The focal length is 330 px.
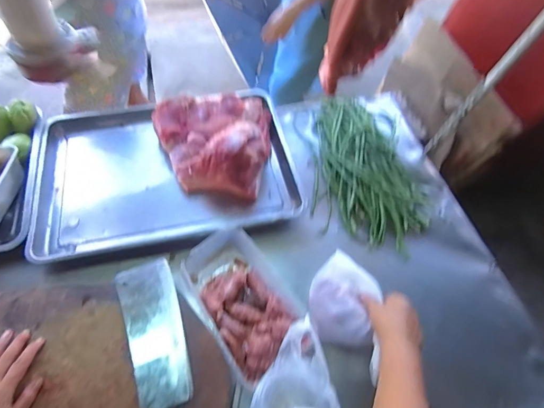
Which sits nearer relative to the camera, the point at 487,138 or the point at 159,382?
the point at 159,382

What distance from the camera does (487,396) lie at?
0.654m

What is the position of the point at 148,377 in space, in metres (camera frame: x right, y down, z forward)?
(-0.192, 0.262, 0.503)

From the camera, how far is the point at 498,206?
181.1 centimetres

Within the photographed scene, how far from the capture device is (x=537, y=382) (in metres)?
0.681

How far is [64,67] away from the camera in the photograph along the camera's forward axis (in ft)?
1.172

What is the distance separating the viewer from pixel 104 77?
1015 mm

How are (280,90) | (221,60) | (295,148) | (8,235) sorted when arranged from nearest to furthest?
(8,235), (295,148), (280,90), (221,60)

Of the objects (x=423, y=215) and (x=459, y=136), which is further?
(x=459, y=136)

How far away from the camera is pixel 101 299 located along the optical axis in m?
0.540

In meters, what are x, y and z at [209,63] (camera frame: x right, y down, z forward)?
(-0.417, -0.926, 2.036)

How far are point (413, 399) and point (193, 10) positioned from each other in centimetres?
250.6

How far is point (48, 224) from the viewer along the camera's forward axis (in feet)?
2.146

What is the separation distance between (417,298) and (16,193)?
0.890 meters

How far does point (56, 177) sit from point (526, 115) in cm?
156.1

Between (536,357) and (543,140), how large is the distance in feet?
4.281

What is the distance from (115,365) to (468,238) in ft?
2.484

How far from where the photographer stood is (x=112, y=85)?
1.070m

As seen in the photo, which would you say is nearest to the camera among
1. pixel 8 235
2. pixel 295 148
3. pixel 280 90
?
pixel 8 235

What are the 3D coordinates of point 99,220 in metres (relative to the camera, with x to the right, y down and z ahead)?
(-0.396, 0.037, 0.707)

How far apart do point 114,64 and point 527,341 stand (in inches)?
49.97

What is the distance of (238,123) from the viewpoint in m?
0.734

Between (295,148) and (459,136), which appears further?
(459,136)
